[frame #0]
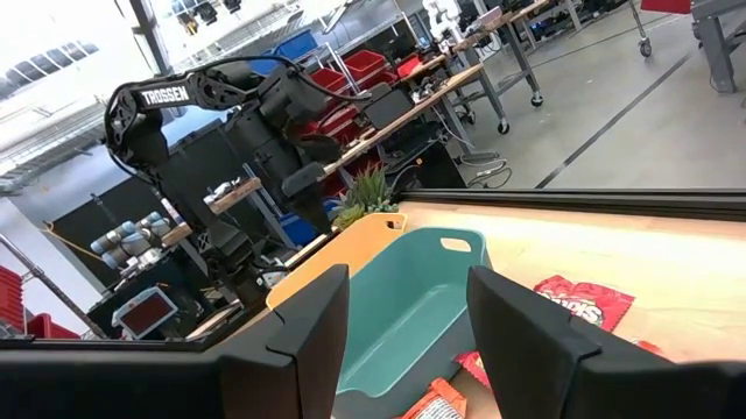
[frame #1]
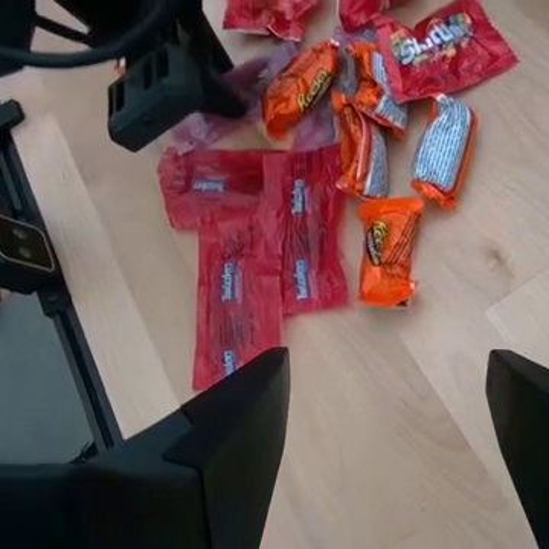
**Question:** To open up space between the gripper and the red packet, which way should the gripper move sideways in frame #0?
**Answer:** left

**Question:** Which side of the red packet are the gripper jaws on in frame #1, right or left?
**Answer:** left

